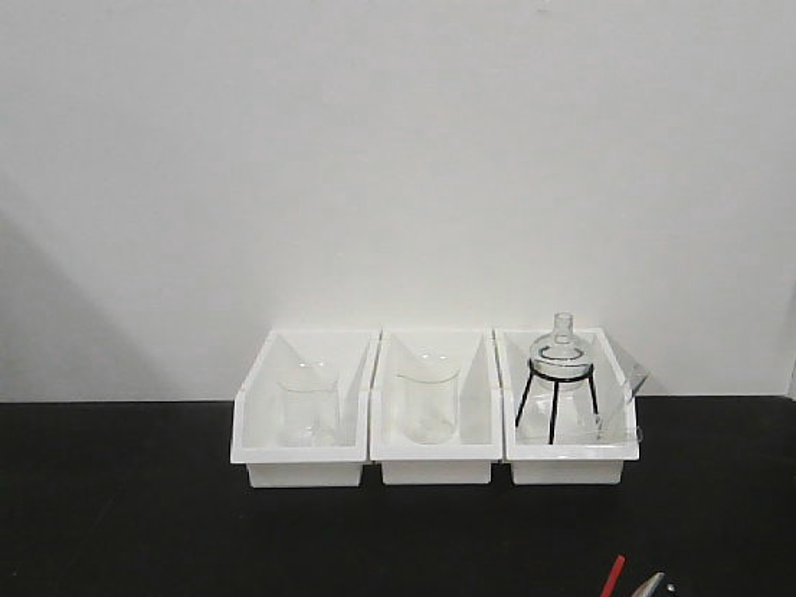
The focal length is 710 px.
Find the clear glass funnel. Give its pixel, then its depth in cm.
(618, 380), 88.2 cm
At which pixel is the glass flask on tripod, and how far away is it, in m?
(560, 361), 0.888 m
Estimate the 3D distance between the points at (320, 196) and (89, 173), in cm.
29.1
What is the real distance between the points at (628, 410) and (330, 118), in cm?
51.2
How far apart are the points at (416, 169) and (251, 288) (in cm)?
28.1
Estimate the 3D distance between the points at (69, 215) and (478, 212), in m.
0.535
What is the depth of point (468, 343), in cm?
100.1
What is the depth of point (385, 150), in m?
0.903
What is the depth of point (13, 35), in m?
0.837
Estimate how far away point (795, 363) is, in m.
1.037
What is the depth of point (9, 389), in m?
1.027
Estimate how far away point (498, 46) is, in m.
0.857
